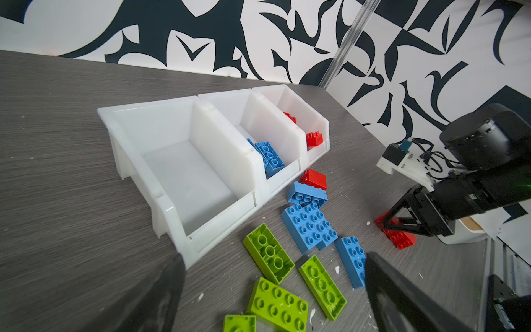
Based on the image, should the gripper go left or right to retreat from the red block near (312,178)? left
Could you check whether the gripper is right or left of the studded blue lego near (310,230) in this image? left
Looking at the frame, which way is the red block near (312,178) from the studded blue lego near (310,230), up or down? up
Suppose the gripper extends 50 centimeters forward. Do the fingertips end up beyond the point level with the red block near (312,178)? (yes/no) yes
Suppose the gripper extends 28 centimeters forward. Do the fingertips end up beyond the point level with the studded blue lego near (310,230)? (yes/no) yes
